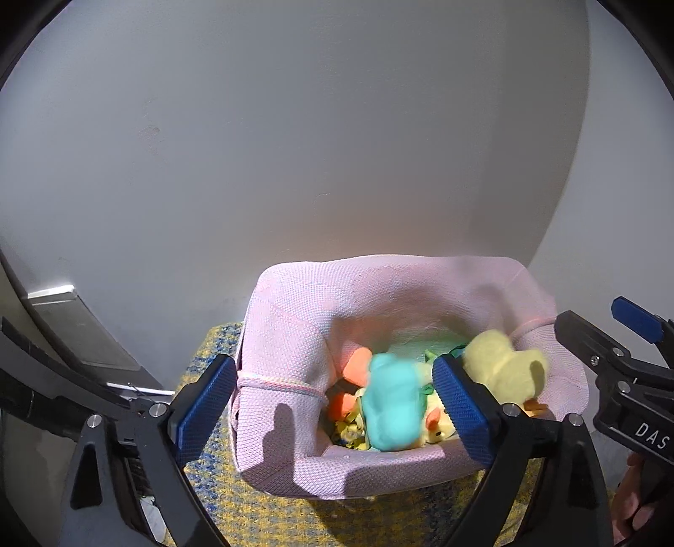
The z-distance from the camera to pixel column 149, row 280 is 13.5 inches.
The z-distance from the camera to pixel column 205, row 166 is 9.5 inches.
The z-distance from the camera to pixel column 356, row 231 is 12.8 inches.
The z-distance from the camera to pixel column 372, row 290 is 9.4 inches.
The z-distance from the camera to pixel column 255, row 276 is 14.2 inches.
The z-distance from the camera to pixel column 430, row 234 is 13.3 inches.
